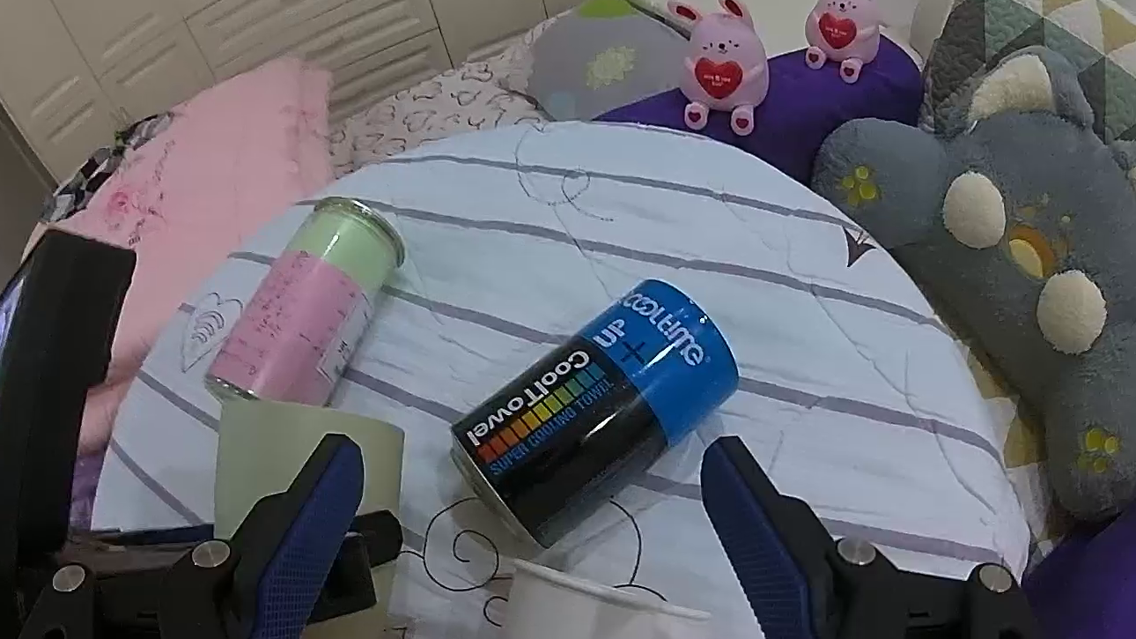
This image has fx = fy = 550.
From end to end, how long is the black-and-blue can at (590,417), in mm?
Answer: approximately 110 mm
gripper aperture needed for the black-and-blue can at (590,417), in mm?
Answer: approximately 59 mm
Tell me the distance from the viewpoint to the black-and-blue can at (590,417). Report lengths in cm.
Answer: approximately 19.4 cm
